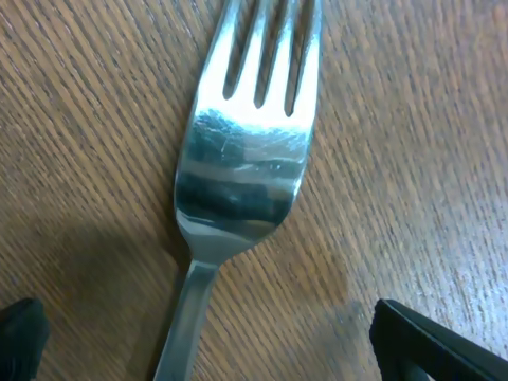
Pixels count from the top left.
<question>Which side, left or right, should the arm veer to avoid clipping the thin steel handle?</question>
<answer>right</answer>
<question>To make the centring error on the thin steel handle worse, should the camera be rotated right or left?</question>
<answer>right</answer>
